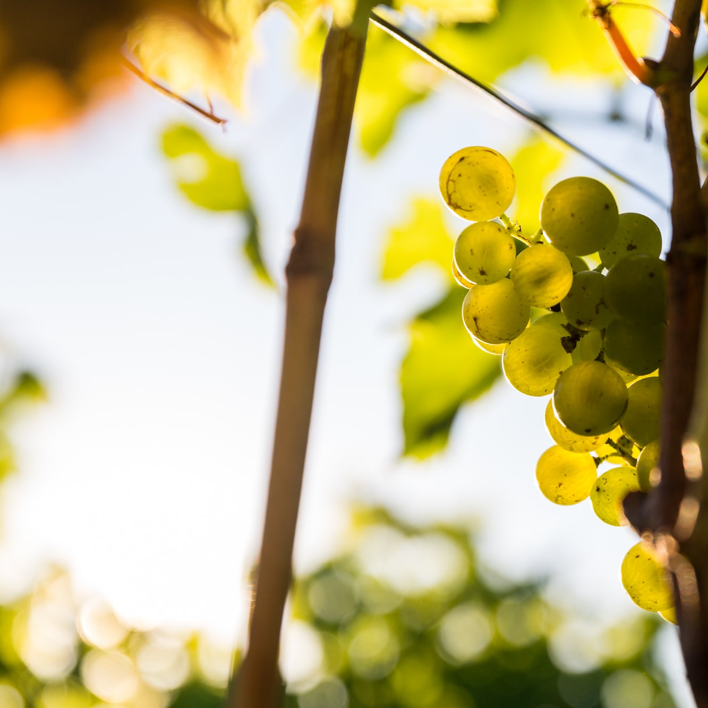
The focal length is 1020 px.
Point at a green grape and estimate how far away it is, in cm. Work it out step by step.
Location: (578, 216)
Edge pixels: (569, 254), (589, 178)
Apparent size = sqrt((589 - 569)^2 + (254 - 178)^2) = 79 px
Physical size: about 1.3 cm
Depth = focal length * physical size / apparent size = 1020 * 1.3 / 79 = 16.8 cm
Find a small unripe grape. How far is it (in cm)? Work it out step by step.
Location: (477, 183)
Edge pixels: (443, 165), (511, 201)
Apparent size = sqrt((511 - 443)^2 + (201 - 165)^2) = 77 px
Physical size: about 1.4 cm
Depth = focal length * physical size / apparent size = 1020 * 1.4 / 77 = 18.5 cm
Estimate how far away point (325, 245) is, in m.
0.129
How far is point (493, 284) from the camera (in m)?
0.183
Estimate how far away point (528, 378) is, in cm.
18.3
